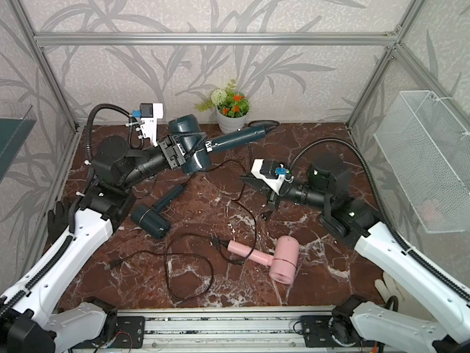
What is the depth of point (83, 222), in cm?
50.5
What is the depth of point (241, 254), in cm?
85.7
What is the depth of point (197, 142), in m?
0.60
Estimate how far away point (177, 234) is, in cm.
92.5
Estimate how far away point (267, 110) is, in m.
1.24
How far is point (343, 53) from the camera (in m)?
1.03
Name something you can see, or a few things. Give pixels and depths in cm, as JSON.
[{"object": "horizontal aluminium frame bar", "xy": [383, 38], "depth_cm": 95.1}, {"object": "white wire mesh basket", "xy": [448, 181], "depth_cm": 64.6}, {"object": "white pot artificial flowers", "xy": [232, 108], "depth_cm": 107.7}]
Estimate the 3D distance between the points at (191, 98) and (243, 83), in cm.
21.7
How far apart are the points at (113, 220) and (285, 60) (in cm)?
83.2
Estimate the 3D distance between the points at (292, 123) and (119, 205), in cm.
89.9
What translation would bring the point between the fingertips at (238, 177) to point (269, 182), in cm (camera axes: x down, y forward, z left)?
0.0, -9.9, -4.9
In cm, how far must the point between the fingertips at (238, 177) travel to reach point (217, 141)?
11.2
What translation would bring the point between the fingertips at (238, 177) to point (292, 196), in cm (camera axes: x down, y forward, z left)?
3.2, -7.5, -10.2
